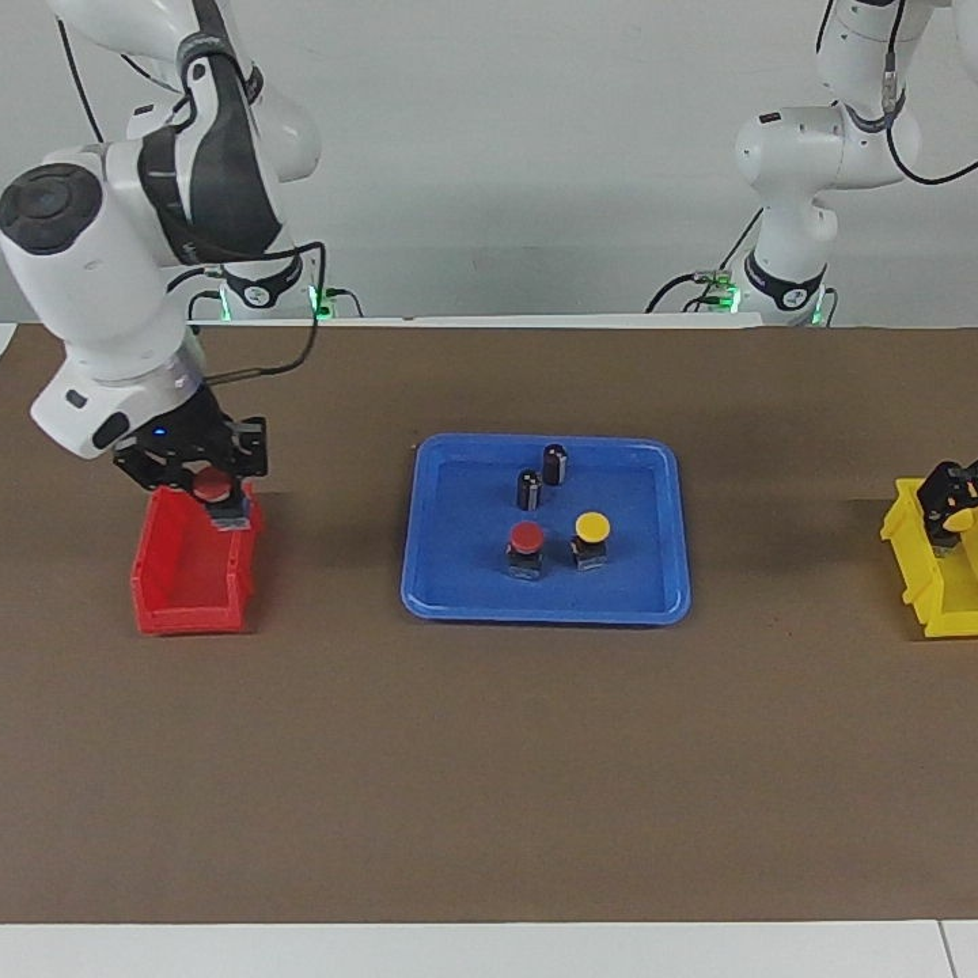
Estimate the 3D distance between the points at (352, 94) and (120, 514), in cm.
97.7
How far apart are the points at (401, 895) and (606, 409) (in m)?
0.659
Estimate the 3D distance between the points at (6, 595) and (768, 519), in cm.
92.0
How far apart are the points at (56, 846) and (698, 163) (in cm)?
161.1
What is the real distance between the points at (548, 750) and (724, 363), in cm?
62.6
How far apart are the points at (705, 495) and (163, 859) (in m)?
0.733
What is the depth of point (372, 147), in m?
1.681
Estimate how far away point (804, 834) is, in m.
0.835
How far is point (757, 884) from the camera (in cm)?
80.5
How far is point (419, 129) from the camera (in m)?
1.650
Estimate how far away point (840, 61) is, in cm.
102.1
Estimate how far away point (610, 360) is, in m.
1.210
